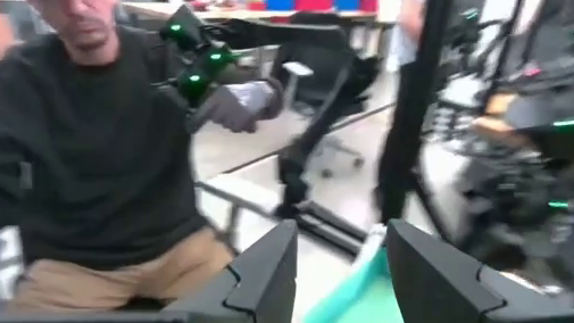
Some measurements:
Q: distance from camera to point (468, 271)?
A: 6.9 cm.
Q: What distance separates point (417, 182) from point (254, 172)?
A: 229.4 cm.
Q: Relative to the camera, is point (310, 92) nearer than point (349, 282)?
A: Nope.
Q: Tell me how far into the scene point (417, 182) sits, measured from the camera.
A: 61.9 cm.
Q: Please give distance of point (349, 282) from point (310, 92).
A: 231.3 cm.
Q: what depth is point (355, 152) at
A: 322.2 cm.
